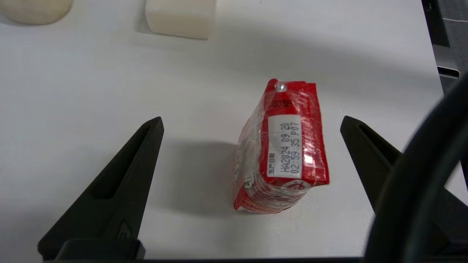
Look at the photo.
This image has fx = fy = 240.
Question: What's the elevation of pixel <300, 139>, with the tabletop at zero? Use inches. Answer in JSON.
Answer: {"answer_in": 3.2}

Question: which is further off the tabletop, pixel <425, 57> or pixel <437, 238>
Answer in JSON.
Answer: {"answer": "pixel <437, 238>"}

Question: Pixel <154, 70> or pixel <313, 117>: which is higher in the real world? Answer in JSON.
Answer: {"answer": "pixel <313, 117>"}

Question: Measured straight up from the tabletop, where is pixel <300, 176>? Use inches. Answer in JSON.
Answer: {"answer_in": 3.2}

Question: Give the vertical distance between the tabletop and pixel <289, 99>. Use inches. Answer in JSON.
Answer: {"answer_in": 3.2}

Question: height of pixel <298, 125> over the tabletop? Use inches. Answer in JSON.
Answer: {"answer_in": 3.2}

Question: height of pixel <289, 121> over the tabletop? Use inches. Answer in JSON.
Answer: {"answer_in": 3.2}

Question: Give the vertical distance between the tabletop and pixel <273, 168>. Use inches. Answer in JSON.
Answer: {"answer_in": 3.1}

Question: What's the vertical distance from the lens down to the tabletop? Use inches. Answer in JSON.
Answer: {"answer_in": 6.6}

